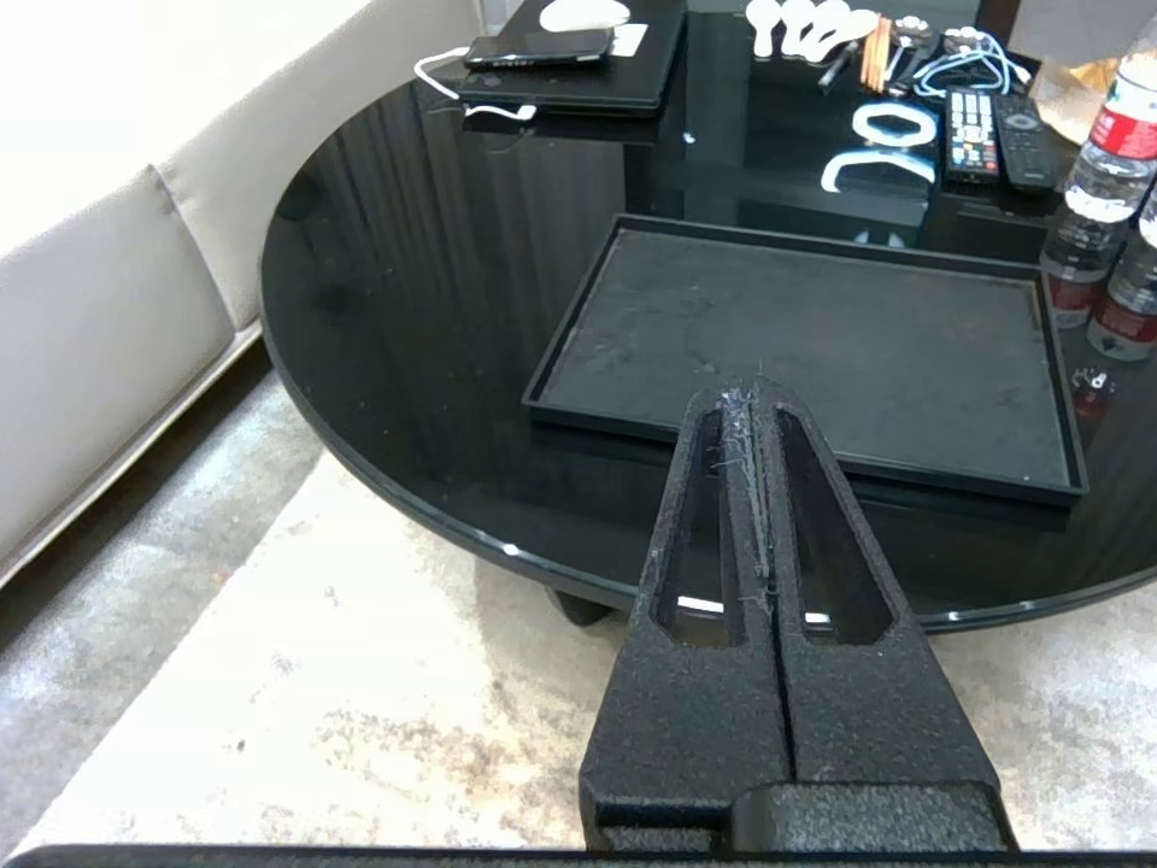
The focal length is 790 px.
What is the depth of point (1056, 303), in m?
0.64
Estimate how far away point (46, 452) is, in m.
0.81
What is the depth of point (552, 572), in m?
0.44
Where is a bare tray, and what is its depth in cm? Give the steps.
Position in the image: (822, 338)
Endpoints: (565, 316), (1064, 391)
Size in the image = sqrt((1064 - 565)**2 + (391 - 316)**2) = 505 px
True size ~ 36.7 cm
Depth = focal length * true size / size in the image = 790 * 36.7 / 505 = 57.4 cm
